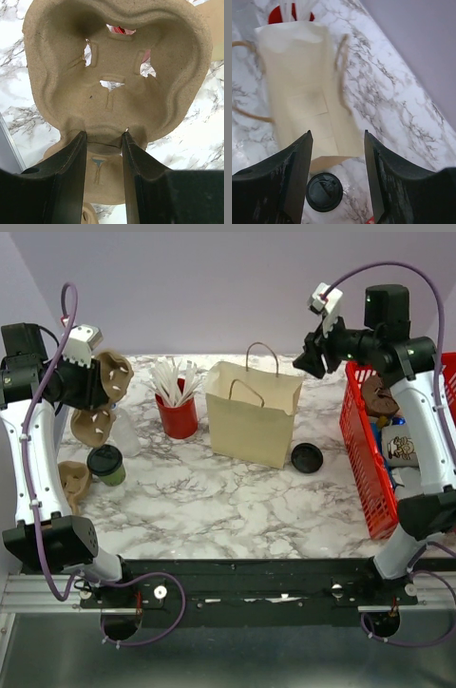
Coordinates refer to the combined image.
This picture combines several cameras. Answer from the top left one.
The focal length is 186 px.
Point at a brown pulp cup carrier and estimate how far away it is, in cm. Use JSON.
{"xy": [116, 67], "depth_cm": 14.9}
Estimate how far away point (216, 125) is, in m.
0.460
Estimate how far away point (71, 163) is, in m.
0.084
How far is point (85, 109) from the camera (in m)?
0.147
